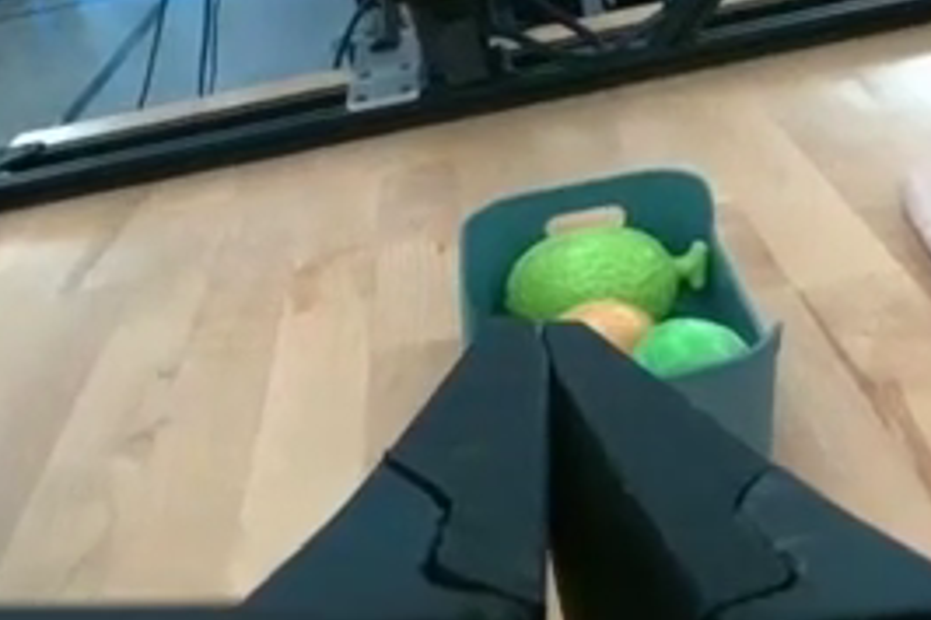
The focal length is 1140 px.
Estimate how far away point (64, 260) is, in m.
0.685
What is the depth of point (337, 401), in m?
0.484
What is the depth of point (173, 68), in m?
3.686
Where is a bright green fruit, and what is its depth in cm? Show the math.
Pixel: (589, 264)
Endpoints: (511, 275), (704, 269)
Size in the image = √((704 - 511)² + (275 - 269)²) = 193 px
Actual size ≈ 7.8 cm
Distance from the camera = focal length · actual size / size in the image = 1140 · 7.8 / 193 = 46.1 cm
